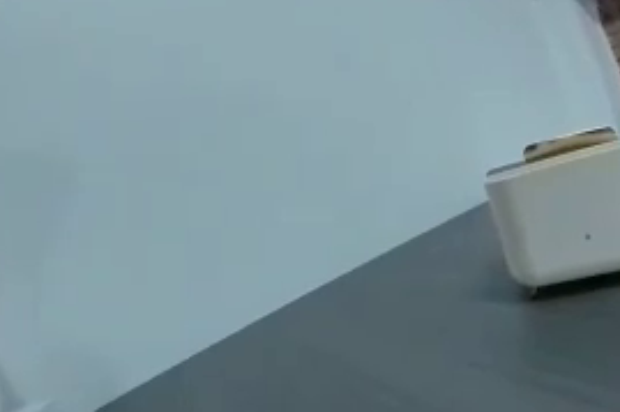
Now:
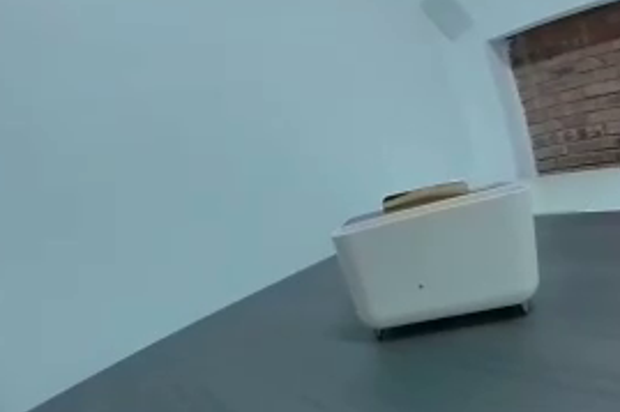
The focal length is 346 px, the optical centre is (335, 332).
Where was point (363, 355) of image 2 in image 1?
[515, 317]
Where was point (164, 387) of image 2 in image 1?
[287, 357]
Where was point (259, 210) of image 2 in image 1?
[361, 180]
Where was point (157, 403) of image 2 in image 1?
[283, 373]
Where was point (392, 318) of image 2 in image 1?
[552, 274]
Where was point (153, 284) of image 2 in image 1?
[259, 257]
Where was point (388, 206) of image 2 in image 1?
[531, 155]
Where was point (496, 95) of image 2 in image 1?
[589, 53]
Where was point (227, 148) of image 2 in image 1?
[325, 118]
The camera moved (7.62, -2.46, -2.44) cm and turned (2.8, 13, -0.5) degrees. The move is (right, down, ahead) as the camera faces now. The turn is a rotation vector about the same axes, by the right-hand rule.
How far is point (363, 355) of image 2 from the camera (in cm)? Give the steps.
In image 1: (515, 317)
Lens distortion: too large to triangulate
Depth by eye ≈ 38.6 cm
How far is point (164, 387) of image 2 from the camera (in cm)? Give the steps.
In image 1: (287, 357)
Lens distortion: too large to triangulate
Depth by eye ≈ 47.9 cm
